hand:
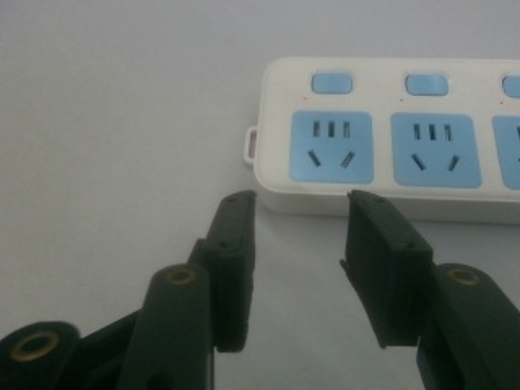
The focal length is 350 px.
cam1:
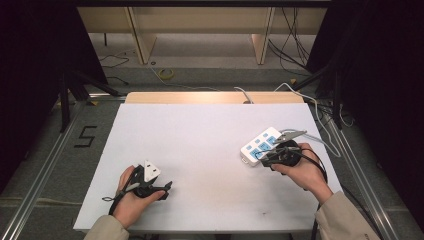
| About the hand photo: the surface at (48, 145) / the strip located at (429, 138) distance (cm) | 19.5 |
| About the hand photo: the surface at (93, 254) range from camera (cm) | 17.2 |
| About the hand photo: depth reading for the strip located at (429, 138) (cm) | 14.5 |
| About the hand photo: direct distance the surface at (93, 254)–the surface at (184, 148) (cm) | 6.9 |
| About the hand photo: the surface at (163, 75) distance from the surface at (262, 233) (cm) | 11.2 |
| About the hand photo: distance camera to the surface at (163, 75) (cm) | 20.7 |
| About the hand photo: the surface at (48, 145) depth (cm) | 19.7 |
